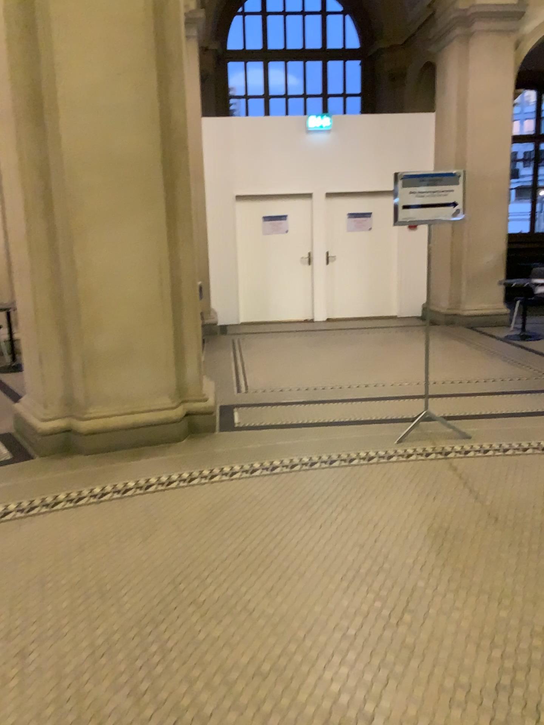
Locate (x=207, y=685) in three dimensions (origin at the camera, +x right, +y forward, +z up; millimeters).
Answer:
(-200, 1883, -1036)

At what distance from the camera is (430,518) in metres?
2.93

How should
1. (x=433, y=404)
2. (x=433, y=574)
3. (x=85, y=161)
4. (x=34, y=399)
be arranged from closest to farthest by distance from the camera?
(x=433, y=574), (x=85, y=161), (x=34, y=399), (x=433, y=404)

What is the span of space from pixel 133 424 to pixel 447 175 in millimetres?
2639

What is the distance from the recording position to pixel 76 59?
362 centimetres

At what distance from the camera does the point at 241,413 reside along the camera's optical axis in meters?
4.63

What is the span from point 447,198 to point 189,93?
1827 mm

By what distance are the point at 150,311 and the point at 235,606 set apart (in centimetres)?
226

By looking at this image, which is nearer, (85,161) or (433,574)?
(433,574)

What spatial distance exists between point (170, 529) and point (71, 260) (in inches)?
74.7

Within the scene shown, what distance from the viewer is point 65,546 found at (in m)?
2.76

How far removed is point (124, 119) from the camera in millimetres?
3754

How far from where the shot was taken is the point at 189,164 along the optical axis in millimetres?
4078

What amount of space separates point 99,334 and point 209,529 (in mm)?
1655

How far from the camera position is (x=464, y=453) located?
380 cm

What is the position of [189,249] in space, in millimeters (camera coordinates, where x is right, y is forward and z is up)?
(-567, 4211, 737)

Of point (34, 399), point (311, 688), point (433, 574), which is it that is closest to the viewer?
point (311, 688)

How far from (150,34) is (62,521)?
292 cm

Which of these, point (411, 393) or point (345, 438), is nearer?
point (345, 438)

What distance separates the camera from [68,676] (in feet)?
6.32

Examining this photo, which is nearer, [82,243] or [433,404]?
[82,243]

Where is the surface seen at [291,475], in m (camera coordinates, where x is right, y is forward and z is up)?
(0.12, 3.52, -0.71)

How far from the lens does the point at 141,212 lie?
3893 mm
